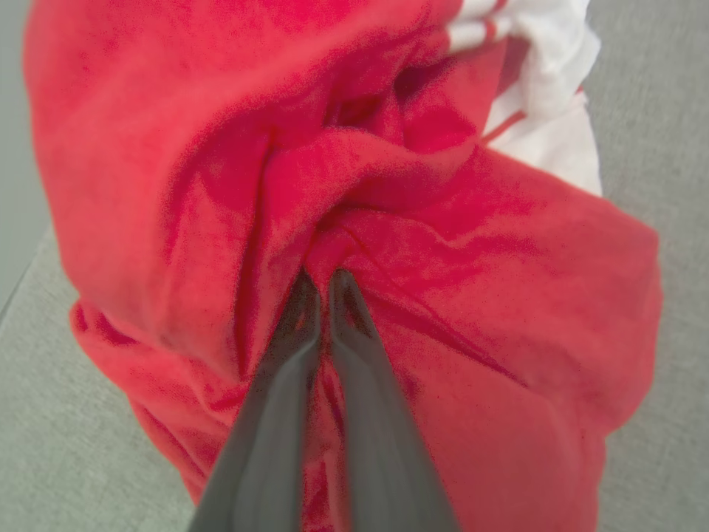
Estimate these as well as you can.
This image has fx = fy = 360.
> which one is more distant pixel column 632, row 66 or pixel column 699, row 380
Pixel column 632, row 66.
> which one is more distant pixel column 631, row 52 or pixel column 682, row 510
Pixel column 631, row 52.
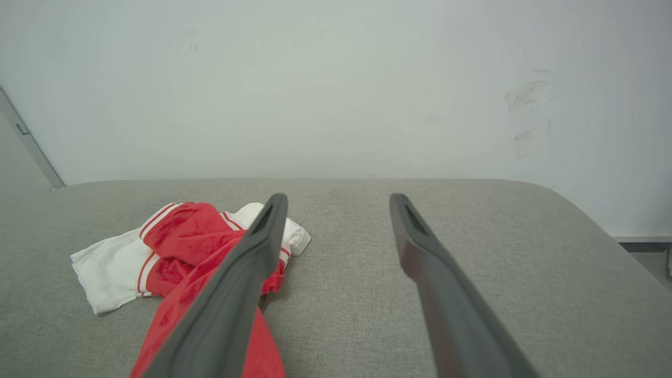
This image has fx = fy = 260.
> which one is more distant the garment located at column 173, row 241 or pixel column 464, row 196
Pixel column 464, row 196.
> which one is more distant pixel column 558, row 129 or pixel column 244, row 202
Pixel column 558, row 129.
